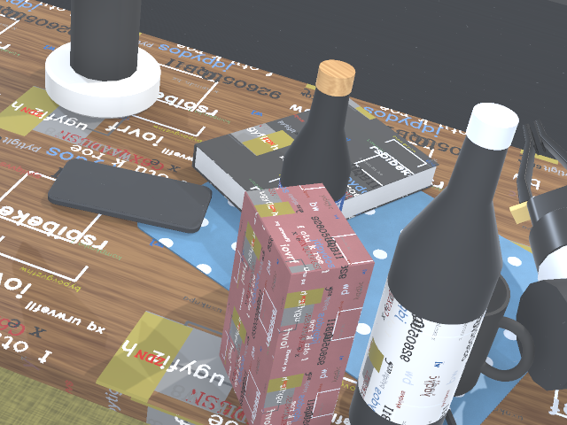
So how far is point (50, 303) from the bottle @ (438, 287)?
36.7 cm
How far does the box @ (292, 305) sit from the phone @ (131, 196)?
34.8 cm
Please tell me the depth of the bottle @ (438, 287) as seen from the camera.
65.5 cm
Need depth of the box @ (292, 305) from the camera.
67.0 cm
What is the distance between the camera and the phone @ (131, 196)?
96.8 cm
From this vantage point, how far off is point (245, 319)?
74.8 cm
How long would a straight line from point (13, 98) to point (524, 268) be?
60.0 cm
